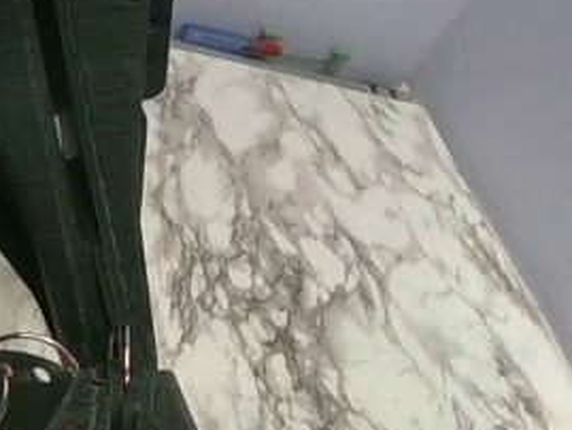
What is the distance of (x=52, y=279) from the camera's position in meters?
0.15

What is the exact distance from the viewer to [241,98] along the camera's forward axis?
0.85m

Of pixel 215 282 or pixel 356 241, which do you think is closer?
pixel 215 282

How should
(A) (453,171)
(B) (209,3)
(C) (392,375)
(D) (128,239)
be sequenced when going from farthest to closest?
(A) (453,171), (B) (209,3), (C) (392,375), (D) (128,239)

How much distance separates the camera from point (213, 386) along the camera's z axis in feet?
1.93

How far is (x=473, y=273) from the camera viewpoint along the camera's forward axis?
85.2cm

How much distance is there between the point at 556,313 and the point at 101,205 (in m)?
0.78

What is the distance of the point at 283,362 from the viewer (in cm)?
63.9

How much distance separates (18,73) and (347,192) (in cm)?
70.2

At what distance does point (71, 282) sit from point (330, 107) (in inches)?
31.09

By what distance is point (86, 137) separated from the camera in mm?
150

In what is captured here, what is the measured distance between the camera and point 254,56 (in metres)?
0.94

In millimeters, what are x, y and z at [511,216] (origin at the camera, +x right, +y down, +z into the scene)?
(237, 3, 930)

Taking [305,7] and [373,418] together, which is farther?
[305,7]

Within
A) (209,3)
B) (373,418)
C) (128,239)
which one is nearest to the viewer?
(128,239)

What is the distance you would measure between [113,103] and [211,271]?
20.39 inches

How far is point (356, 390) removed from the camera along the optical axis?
65.8 centimetres

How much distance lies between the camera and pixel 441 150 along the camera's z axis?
98.7cm

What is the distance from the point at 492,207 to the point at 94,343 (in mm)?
841

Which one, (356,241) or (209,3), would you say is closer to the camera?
(356,241)

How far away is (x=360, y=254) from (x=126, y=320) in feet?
2.07

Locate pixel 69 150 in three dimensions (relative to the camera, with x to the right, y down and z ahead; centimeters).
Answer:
(-4.0, -1.2, 15.1)

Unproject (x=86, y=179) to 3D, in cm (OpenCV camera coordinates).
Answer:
(-3.7, -0.6, 15.1)
